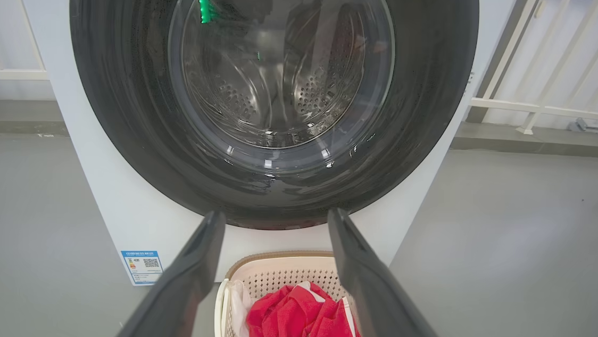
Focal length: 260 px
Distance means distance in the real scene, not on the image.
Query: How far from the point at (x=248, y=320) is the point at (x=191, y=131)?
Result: Best guess: 37.0 centimeters.
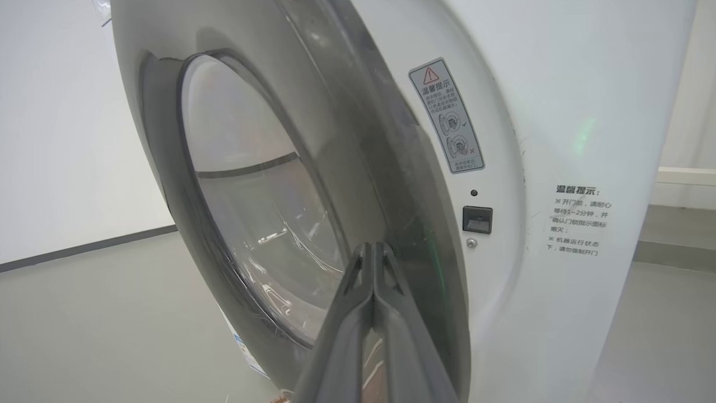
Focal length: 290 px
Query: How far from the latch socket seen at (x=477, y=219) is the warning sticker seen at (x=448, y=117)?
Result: Best guess: 8.9 centimeters.
